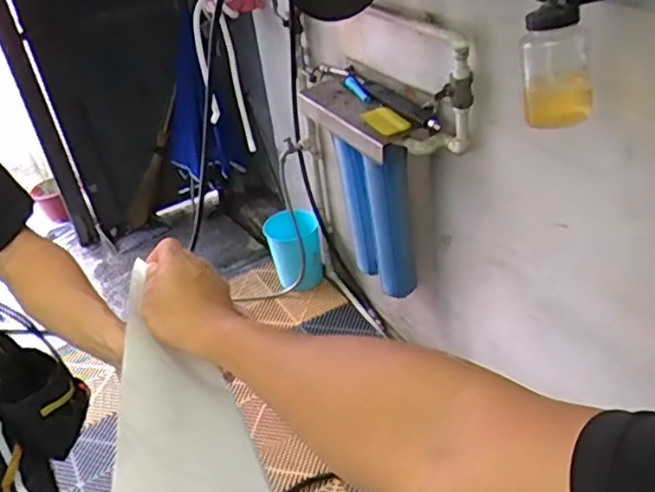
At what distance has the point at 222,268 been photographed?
8.098ft

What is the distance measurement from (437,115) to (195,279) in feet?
3.005

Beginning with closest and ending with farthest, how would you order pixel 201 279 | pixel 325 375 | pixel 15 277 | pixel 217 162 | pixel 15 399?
1. pixel 325 375
2. pixel 201 279
3. pixel 15 277
4. pixel 15 399
5. pixel 217 162

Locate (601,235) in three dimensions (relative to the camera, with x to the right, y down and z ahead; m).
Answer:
(0.456, -0.018, 1.080)

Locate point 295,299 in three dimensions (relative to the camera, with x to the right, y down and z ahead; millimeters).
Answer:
(-107, 180, 2195)

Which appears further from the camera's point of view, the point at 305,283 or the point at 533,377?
the point at 305,283

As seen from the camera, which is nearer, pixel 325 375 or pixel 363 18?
pixel 325 375

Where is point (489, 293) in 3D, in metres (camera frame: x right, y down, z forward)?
(0.342, 0.100, 1.369)

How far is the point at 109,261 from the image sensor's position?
269.2 centimetres

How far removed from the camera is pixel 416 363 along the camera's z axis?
386 millimetres

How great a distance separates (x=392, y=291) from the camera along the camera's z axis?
1.758 m

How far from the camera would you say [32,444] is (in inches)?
37.45

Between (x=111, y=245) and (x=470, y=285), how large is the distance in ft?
5.675

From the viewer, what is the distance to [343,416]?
0.403 meters

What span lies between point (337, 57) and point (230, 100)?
2.153 ft

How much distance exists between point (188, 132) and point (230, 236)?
1.699 ft

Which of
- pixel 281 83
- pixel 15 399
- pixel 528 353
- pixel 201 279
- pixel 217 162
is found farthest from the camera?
pixel 217 162

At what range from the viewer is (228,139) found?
2.683 meters

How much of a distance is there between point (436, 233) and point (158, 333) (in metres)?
1.096

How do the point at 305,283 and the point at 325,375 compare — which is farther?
the point at 305,283

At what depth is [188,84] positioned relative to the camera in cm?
276.8

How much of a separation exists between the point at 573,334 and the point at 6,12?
2.344 m

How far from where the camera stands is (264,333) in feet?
1.596
